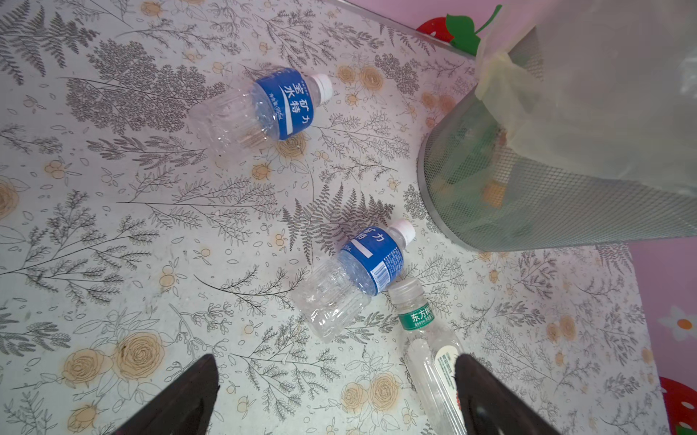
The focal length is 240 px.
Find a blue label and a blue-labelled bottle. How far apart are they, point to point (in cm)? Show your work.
Blue label: at (284, 85), depth ≈ 25.8 cm
Blue-labelled bottle: at (339, 289), depth ≈ 29.9 cm
Offset in the image plane ≈ 21.9 cm
Depth offset = 29.9 - 25.8 = 4.1 cm
Total distance = sqrt(offset in the image plane^2 + depth offset^2) = sqrt(21.9^2 + 4.1^2) = 22.3 cm
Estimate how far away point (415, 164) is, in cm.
37.7
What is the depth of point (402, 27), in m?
0.426
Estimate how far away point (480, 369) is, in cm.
8.2
